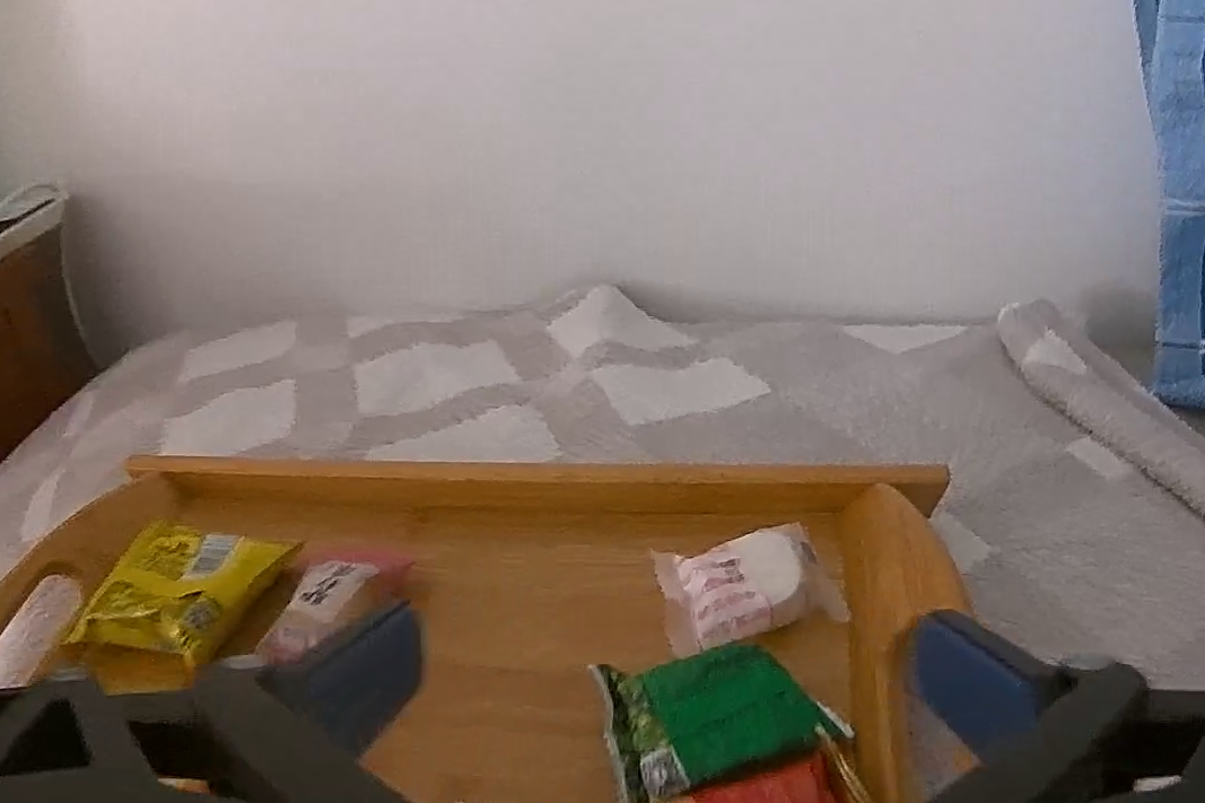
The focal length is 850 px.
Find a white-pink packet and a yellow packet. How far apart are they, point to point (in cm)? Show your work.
White-pink packet: pixel (741, 591), depth ≈ 26.3 cm
Yellow packet: pixel (172, 591), depth ≈ 27.3 cm
Difference across the image ≈ 21.1 cm
Depth difference = 27.3 - 26.3 = 1.0 cm
Total distance = sqrt(difference across the image^2 + depth difference^2) = sqrt(21.1^2 + 1.0^2) = 21.1 cm
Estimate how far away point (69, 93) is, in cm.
52.2
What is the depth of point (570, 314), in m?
0.526
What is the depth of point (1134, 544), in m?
0.305
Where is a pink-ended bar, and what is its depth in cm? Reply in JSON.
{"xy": [326, 591], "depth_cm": 26.4}
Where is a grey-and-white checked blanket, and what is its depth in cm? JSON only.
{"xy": [456, 390], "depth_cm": 45.5}
